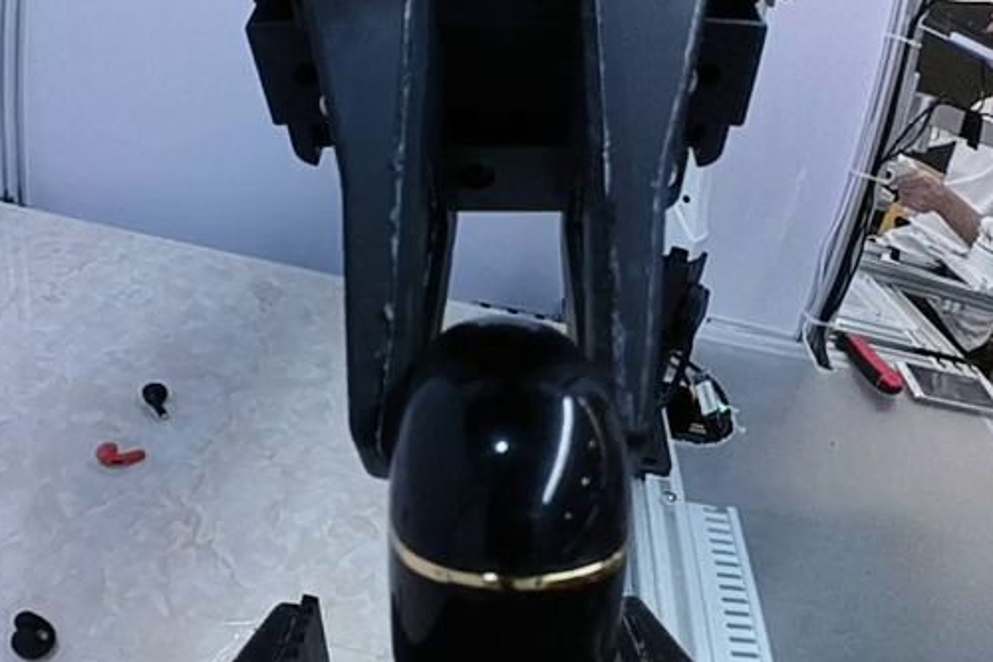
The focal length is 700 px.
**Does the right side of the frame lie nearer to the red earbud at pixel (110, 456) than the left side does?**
no

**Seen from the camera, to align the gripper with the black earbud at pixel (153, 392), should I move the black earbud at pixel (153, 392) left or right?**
right

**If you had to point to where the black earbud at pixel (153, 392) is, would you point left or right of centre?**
left

